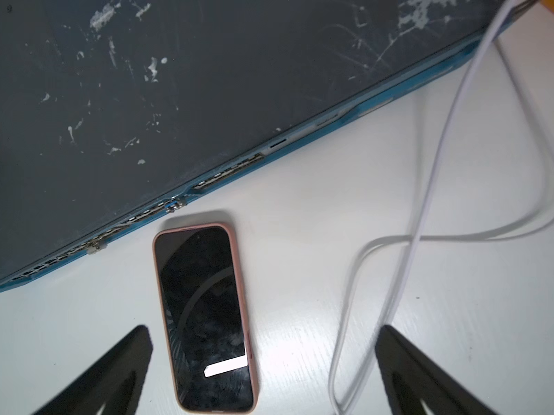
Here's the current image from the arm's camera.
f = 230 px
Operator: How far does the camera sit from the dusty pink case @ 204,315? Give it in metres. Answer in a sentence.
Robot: Seen from the camera, the dusty pink case @ 204,315 lies at a depth of 0.197 meters.
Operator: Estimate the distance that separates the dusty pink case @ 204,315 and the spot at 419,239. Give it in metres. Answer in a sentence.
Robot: distance from the dusty pink case @ 204,315 to the spot at 419,239 is roughly 0.179 meters
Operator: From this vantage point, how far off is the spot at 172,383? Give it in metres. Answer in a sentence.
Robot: As far as I can tell, the spot at 172,383 is 0.214 meters from the camera.
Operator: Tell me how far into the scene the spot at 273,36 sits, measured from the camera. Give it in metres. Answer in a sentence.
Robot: Relative to the camera, the spot at 273,36 sits at a depth of 0.146 meters.
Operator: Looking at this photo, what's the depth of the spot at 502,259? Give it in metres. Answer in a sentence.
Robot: The distance from the camera to the spot at 502,259 is 0.173 meters.
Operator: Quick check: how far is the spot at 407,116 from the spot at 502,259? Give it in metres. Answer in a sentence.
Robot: Measured in 3D, the distance from the spot at 407,116 to the spot at 502,259 is 0.114 meters.
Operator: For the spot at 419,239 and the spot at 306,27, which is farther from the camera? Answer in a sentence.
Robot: Looking at the spot at 419,239 and the spot at 306,27, the one further back is the spot at 419,239.
